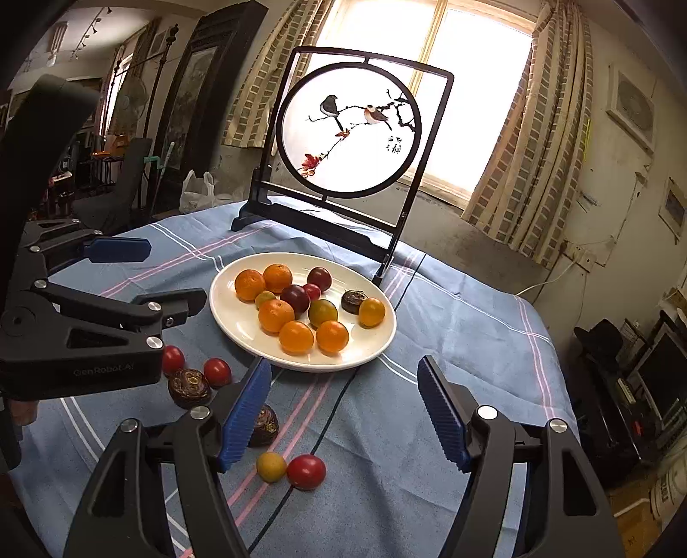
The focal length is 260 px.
**Work out how far the bird screen located at (357,129) is from the camera's viewpoint.**
The depth is 448 mm.

**How much farther than the surface at (331,290) is the surface at (561,312) from the camera?**
516 mm farther.

**What's the range from the camera to the surface at (506,386)?**
346 mm.

**What's the camera's distance to the surface at (416,223)?**
Looks like 1140 mm.

